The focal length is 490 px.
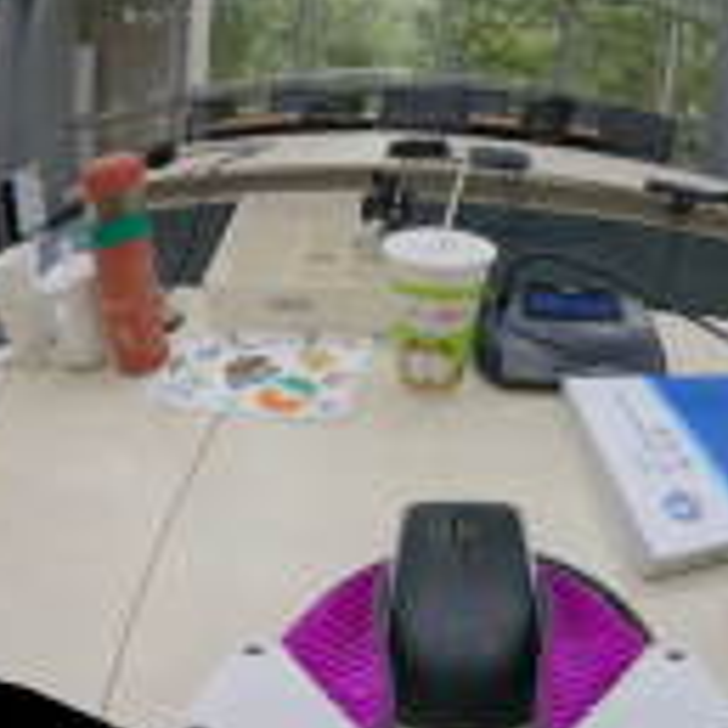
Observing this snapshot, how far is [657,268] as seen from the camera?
1.896 meters

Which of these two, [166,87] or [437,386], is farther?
[166,87]

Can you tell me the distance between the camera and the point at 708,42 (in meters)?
3.648

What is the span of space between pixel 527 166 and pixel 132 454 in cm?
141.1

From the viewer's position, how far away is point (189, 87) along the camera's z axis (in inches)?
180.94

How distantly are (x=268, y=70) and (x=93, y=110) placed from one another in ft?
7.136

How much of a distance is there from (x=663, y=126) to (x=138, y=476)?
320.4cm

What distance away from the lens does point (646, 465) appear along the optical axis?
32.1cm

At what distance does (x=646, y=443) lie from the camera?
341 mm

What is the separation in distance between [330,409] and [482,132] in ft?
10.881

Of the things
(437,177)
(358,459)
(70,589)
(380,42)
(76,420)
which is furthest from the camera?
(380,42)

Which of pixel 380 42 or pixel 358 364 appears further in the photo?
pixel 380 42

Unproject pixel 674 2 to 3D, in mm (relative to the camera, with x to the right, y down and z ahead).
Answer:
(3121, -4147, 3499)

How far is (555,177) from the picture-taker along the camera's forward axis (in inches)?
55.43

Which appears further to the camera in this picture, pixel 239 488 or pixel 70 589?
pixel 239 488

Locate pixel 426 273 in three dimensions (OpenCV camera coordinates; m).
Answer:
(0.046, -0.069, 0.370)

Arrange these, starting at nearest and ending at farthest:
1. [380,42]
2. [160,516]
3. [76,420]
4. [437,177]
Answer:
[160,516] < [76,420] < [437,177] < [380,42]

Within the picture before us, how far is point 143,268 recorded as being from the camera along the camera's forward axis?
452 mm

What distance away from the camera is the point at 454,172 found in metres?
1.424

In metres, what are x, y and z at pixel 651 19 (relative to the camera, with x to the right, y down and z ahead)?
(2.869, -3.885, 3.703)

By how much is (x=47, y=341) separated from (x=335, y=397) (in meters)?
0.396

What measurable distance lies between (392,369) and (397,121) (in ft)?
7.882

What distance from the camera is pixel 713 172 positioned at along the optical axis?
3.090m
